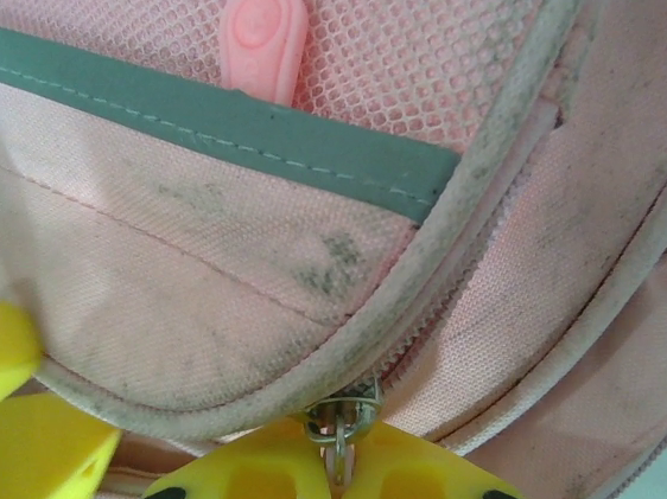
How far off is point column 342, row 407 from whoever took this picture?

7.7 cm, roughly.

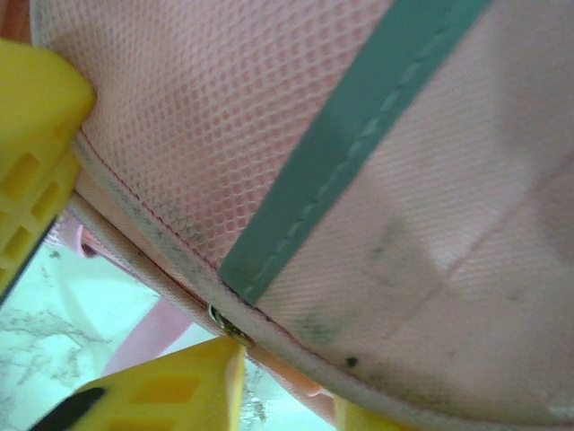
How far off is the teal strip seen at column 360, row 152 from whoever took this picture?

6.1 cm, roughly.

